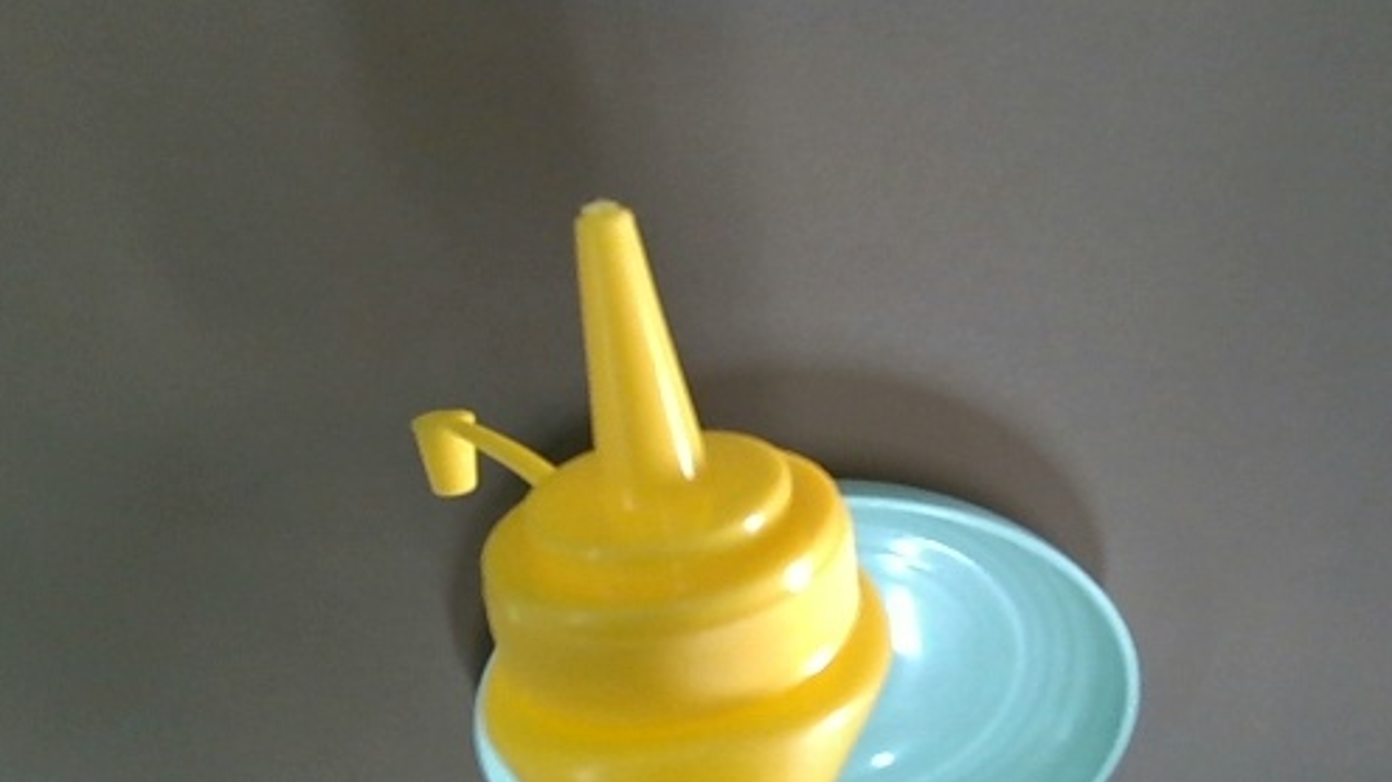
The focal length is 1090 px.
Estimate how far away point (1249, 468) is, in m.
0.313
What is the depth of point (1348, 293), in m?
0.279
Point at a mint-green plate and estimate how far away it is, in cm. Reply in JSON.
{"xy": [1002, 715], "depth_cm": 35.9}
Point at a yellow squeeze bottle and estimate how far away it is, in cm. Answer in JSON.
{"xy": [684, 611], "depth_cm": 9.8}
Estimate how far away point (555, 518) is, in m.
0.106
